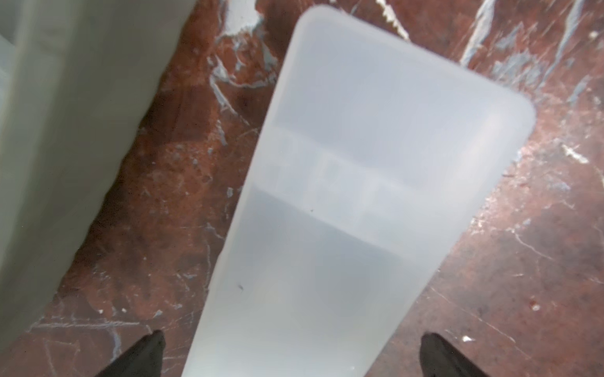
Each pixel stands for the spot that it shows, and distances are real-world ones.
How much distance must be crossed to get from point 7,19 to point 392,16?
0.148 m

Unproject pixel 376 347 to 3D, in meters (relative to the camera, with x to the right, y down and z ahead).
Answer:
(0.027, 0.054, 0.095)

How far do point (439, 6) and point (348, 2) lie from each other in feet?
0.095

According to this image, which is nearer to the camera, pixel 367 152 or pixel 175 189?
pixel 367 152

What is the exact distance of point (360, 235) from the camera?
0.276ft

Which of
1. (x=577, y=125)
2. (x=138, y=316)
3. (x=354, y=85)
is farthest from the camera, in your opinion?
(x=138, y=316)

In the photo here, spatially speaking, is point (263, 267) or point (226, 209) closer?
point (263, 267)

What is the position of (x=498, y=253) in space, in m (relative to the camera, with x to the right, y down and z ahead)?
(0.077, 0.024, 0.107)

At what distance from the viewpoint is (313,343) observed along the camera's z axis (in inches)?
3.83

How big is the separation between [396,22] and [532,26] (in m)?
0.041

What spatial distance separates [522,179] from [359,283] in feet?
0.227

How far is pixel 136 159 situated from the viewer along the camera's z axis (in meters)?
0.114

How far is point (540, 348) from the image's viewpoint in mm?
116

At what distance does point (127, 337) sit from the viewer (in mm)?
143

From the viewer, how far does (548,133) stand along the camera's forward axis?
0.310 feet

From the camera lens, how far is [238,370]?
10.5 cm

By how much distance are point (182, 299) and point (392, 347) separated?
0.348 feet

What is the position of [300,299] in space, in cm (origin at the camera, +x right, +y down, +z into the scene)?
(-0.1, 3.7, 9.3)

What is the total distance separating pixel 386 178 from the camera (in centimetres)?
7.9

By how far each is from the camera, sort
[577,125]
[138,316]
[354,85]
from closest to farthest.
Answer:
[354,85], [577,125], [138,316]

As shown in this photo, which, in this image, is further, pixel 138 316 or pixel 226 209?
pixel 138 316

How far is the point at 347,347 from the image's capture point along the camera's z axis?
0.096 m
